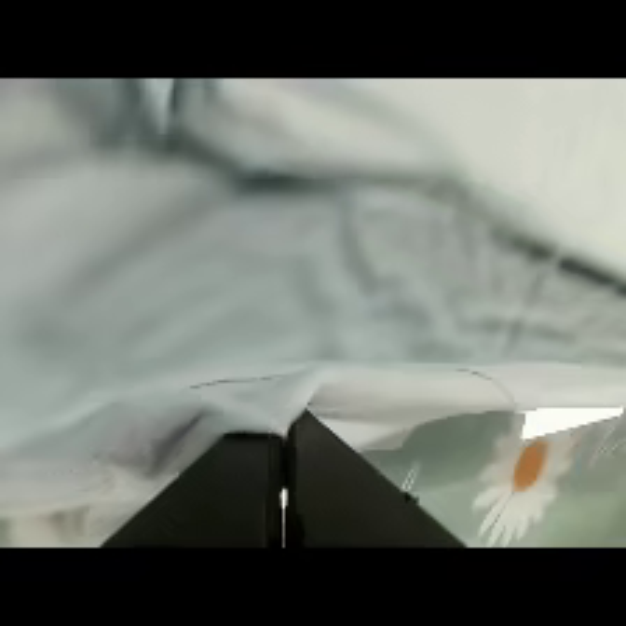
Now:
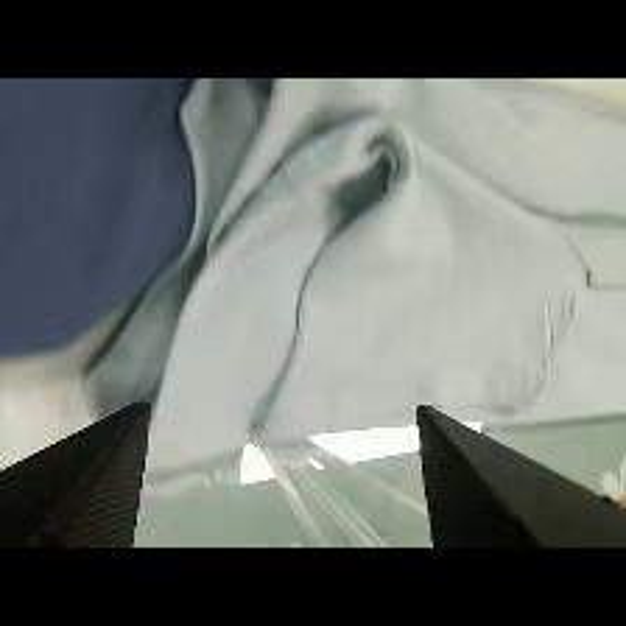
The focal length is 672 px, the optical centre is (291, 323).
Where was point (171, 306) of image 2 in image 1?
out of view
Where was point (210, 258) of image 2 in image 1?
out of view
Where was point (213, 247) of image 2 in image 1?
out of view
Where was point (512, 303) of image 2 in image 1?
[443, 134]
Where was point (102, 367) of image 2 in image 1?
out of view
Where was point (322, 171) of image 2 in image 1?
out of view
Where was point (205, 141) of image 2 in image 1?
out of view
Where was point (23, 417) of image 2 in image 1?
out of view
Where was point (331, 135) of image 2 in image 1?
out of view
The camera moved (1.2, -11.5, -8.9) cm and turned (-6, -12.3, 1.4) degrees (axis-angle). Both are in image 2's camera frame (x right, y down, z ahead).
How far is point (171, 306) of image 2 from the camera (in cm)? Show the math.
In image 1: out of view, so can't triangulate
Estimated depth ≈ 28.5 cm
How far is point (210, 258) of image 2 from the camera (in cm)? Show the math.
In image 1: out of view, so can't triangulate
Estimated depth ≈ 28.2 cm
